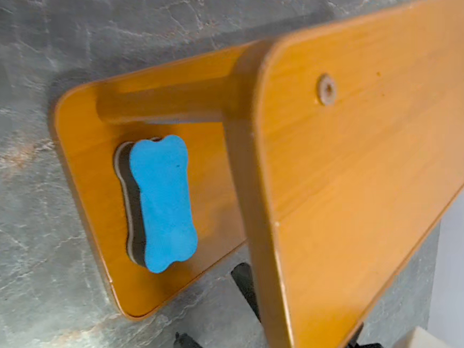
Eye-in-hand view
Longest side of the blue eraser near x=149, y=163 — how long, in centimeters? ~6.9 cm
